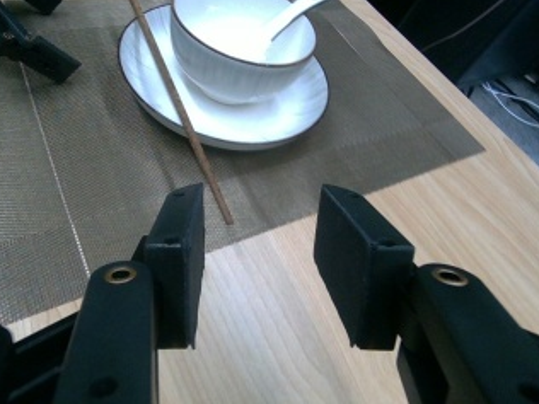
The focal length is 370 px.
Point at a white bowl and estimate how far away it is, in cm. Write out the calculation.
Location: (241, 75)
Edge pixels: (174, 49), (312, 49)
Span in the image = 312 - 174 = 138 px
Physical span ≈ 10.5 cm
Distance = focal length · physical span / span in the image = 370 · 10.5 / 138 = 28.2 cm
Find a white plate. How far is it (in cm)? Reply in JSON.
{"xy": [246, 126], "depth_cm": 31.1}
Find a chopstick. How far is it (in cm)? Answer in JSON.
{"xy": [197, 145], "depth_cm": 26.9}
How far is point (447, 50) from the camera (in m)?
1.238
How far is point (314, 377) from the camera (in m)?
0.219
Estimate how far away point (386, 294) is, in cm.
7.7
